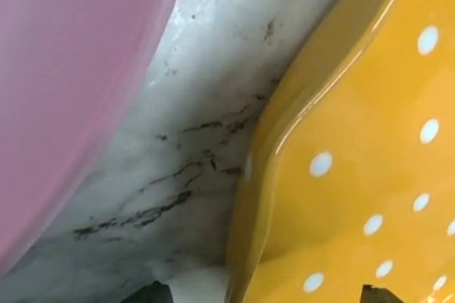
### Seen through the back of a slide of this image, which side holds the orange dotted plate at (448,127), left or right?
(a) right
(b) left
(b)

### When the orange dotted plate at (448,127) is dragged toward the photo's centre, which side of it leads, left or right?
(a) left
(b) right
(a)

